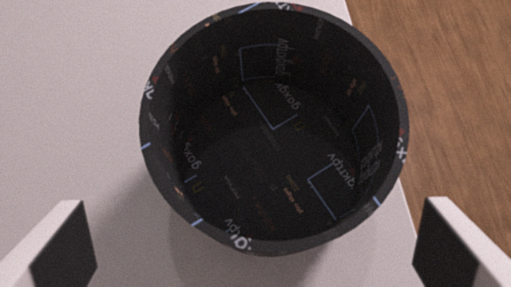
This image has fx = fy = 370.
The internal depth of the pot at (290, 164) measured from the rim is 67 millimeters.
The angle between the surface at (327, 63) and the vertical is 0°.
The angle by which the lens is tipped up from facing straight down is 19°.
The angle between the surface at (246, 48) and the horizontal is 90°.
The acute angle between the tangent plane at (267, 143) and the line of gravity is 90°.
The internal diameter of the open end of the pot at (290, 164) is 98 millimeters.
